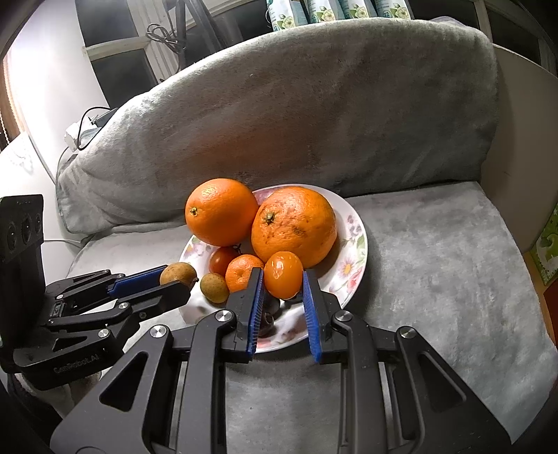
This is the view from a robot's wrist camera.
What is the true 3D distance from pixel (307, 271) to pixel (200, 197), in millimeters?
108 mm
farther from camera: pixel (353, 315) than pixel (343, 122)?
no
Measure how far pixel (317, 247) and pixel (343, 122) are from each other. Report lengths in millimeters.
120 mm
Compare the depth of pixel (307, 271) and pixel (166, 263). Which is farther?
pixel (166, 263)
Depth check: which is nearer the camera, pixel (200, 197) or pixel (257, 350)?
pixel (257, 350)
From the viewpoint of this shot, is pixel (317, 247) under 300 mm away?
yes
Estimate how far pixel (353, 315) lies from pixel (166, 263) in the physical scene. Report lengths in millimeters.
252 mm
